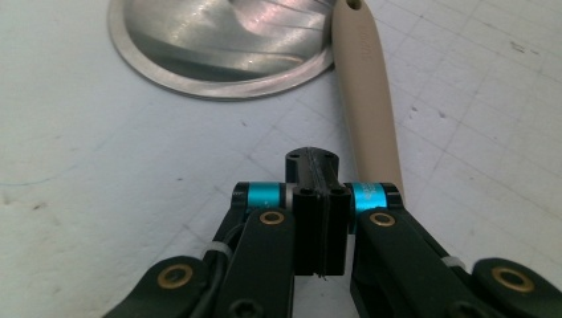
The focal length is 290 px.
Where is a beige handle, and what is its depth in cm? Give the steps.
Position in the image: (355, 41)
Edges: (343, 103), (389, 94)
Size in pixels = sqrt((389 - 343)^2 + (103 - 94)^2) = 47 px
Physical size ≈ 2.1 cm
Depth = focal length * physical size / size in pixels = 290 * 2.1 / 47 = 13.0 cm
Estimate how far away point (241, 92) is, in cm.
14.2
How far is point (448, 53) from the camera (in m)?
0.162
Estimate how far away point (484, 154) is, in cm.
13.3
